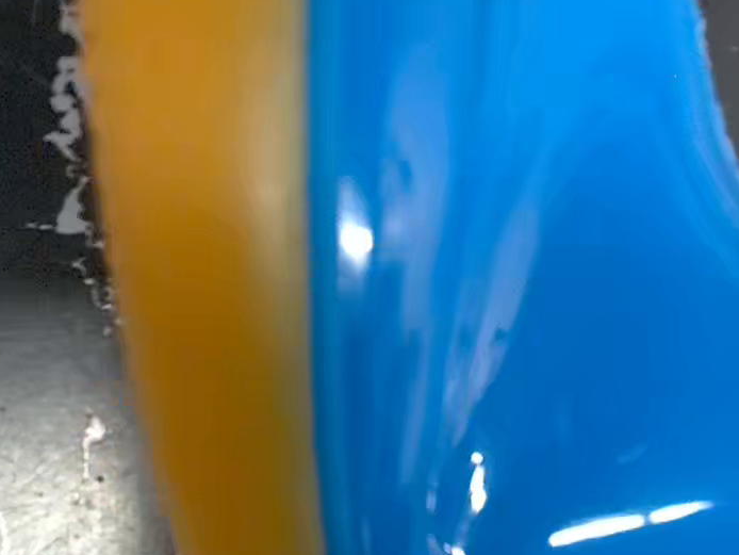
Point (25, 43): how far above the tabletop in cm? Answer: 0.0
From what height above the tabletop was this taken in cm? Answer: 15.3
